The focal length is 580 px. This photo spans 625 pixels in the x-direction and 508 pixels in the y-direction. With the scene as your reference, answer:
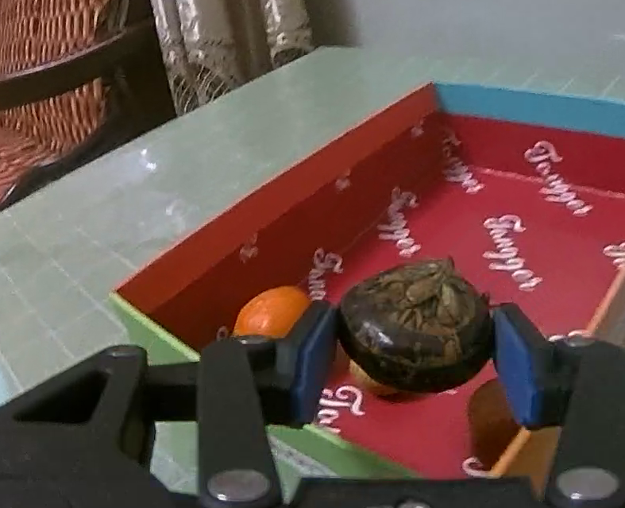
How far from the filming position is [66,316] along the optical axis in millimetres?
329

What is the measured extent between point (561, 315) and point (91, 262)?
289mm

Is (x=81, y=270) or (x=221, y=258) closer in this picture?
(x=221, y=258)

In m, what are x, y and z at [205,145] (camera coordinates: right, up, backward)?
(-0.095, 0.092, -0.505)

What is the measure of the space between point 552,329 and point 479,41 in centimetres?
46.9

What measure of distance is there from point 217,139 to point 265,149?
0.222ft

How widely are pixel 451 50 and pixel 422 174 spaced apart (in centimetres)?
34.9

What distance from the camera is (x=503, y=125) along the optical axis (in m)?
0.332

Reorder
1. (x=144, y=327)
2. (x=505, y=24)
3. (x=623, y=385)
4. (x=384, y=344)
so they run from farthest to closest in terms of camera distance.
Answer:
(x=505, y=24) > (x=144, y=327) > (x=384, y=344) > (x=623, y=385)

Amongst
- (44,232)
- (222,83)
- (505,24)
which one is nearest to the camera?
(44,232)

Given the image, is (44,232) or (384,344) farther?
(44,232)

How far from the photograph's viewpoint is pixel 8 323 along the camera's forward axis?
33.3 centimetres

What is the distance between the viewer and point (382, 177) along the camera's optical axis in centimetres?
33.7

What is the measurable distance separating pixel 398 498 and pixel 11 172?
3.916 feet

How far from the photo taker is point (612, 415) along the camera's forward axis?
0.226 feet

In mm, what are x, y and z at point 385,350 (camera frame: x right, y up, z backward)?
(15, -21, -126)

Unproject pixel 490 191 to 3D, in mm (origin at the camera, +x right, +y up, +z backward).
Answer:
(105, 36, -337)

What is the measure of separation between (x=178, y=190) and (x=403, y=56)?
311 millimetres

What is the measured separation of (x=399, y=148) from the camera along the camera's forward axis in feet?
1.124

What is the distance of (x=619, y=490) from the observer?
54 mm

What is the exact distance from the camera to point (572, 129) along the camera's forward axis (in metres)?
0.301

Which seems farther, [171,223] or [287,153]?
[287,153]

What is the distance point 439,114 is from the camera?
1.182 feet
